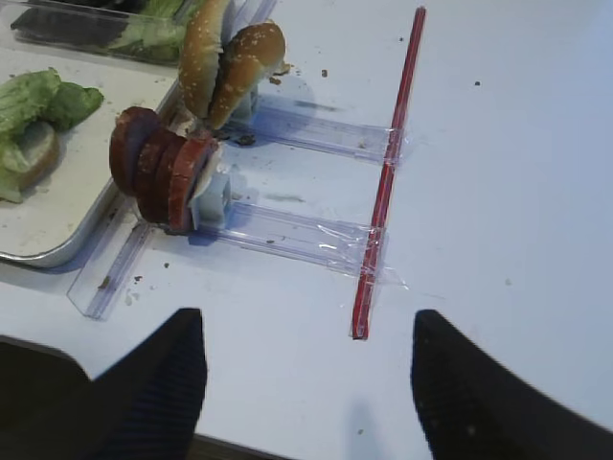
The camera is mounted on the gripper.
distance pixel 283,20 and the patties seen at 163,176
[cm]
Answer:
28.7 cm
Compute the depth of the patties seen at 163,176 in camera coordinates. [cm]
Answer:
30.0 cm
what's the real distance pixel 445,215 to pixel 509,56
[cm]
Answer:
22.8 cm
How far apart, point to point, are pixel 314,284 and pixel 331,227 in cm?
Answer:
4.9 cm
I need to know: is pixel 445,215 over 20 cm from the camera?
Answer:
yes
